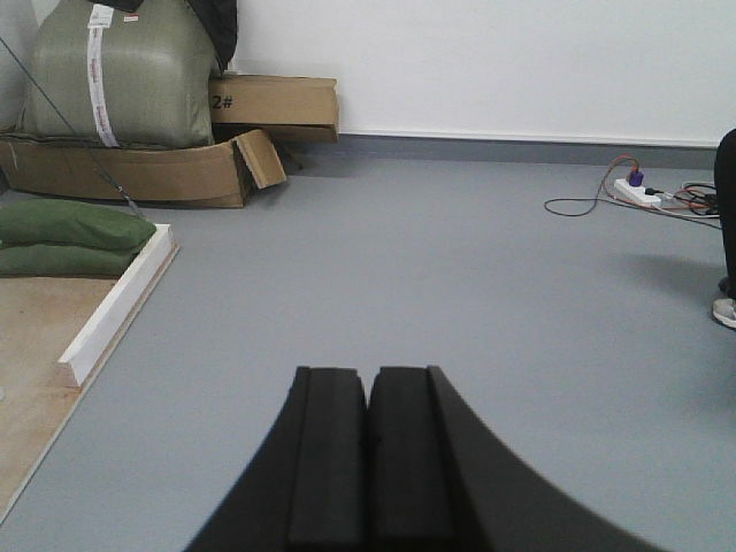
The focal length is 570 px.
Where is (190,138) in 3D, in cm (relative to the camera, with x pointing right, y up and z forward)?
(-61.9, 41.1, 199.2)

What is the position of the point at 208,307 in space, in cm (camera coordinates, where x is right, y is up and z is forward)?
(-45.6, -14.8, 163.3)

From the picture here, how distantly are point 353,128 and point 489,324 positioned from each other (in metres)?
1.32

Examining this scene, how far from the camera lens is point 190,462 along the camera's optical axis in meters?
1.18

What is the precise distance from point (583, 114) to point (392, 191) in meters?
0.91

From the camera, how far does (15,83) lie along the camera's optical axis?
7.353ft

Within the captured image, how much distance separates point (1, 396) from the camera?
130.0 cm

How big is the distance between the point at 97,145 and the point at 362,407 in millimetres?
2153

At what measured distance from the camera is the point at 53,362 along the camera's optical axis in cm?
140.3

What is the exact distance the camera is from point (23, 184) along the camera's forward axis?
86.35 inches

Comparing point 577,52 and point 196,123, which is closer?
point 196,123

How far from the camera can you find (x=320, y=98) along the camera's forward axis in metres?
2.22

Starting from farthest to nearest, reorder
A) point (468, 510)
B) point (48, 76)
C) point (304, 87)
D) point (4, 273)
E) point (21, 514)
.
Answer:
point (304, 87), point (48, 76), point (4, 273), point (21, 514), point (468, 510)

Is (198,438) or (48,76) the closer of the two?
(198,438)

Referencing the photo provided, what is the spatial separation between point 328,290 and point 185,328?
0.42 meters

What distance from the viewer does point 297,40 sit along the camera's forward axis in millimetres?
2379

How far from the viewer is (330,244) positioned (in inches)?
76.98

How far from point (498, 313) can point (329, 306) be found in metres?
0.49

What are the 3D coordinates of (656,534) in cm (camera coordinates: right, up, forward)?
(53.1, -51.4, 105.5)

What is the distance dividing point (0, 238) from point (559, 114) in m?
2.14

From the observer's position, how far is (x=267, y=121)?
222.3 cm

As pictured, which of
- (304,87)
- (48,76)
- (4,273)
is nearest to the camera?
(4,273)

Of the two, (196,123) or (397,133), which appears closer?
(196,123)
